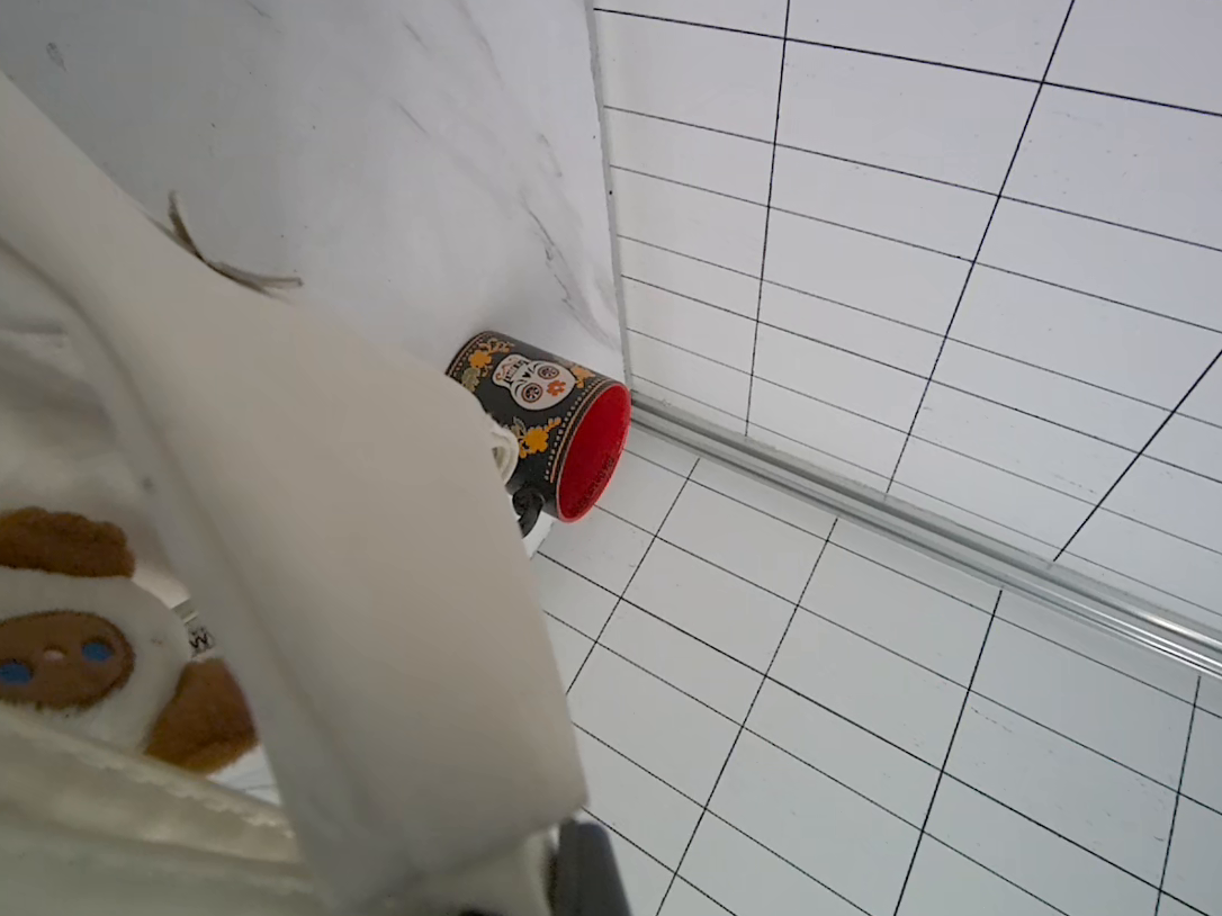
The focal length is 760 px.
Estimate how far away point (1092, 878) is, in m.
0.61
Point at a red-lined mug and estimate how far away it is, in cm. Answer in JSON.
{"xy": [562, 407], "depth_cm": 50.7}
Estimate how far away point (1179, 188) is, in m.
0.42
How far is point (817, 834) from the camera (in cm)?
66.7
